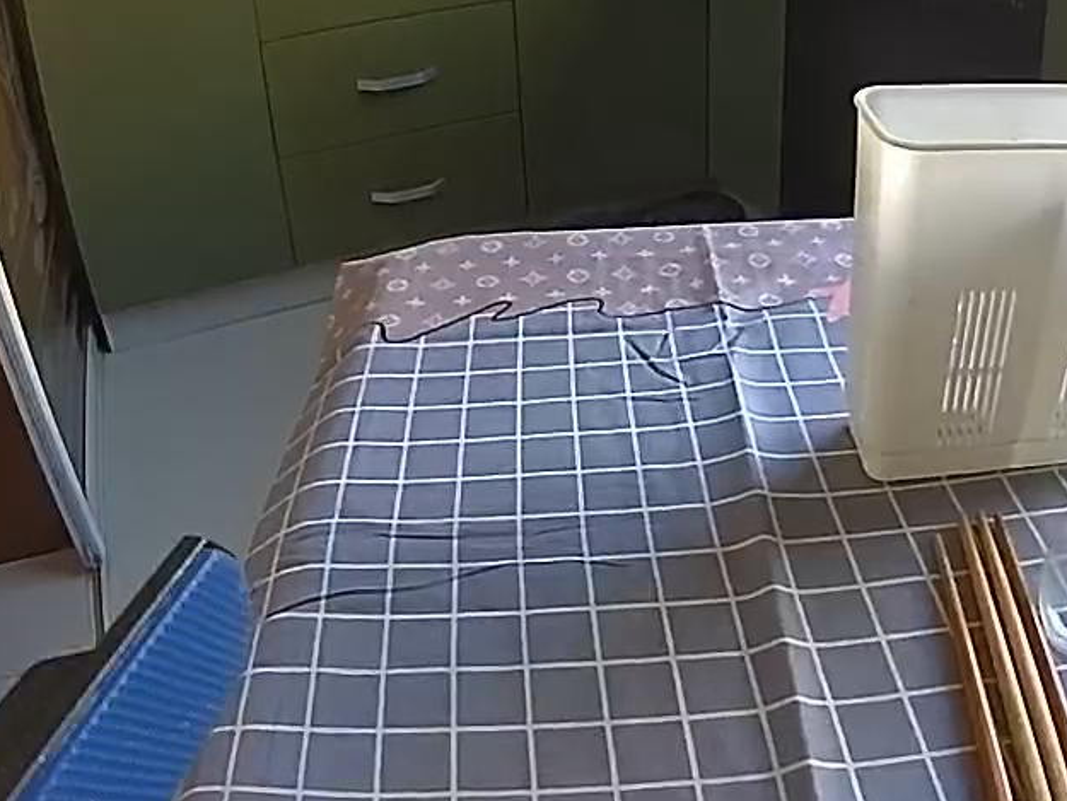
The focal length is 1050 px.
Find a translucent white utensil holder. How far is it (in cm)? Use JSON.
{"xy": [1026, 229], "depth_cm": 38.1}
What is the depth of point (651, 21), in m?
2.031
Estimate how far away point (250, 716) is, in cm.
32.7
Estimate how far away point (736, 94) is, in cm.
207.0
